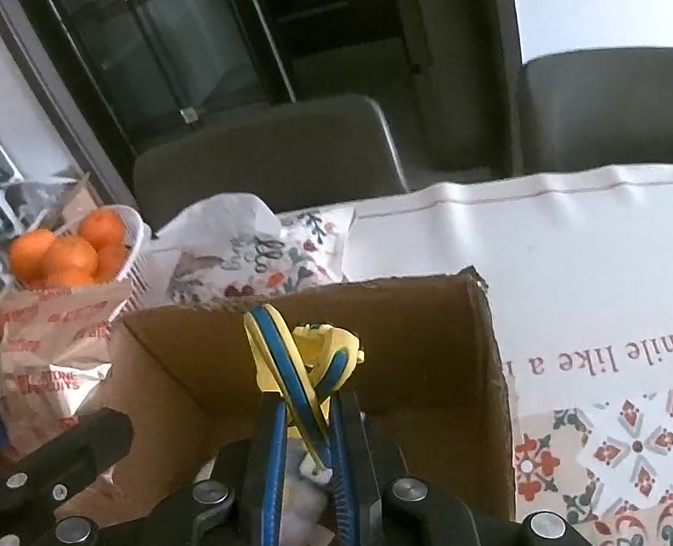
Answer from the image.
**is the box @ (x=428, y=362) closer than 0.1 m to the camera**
No

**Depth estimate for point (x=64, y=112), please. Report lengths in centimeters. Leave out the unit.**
133.8

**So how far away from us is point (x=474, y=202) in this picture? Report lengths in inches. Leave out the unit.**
19.4

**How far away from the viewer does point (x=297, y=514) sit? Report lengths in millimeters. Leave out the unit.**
250

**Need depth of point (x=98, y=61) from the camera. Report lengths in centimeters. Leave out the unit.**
130.0

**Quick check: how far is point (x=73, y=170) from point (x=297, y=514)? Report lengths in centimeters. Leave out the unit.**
168.0

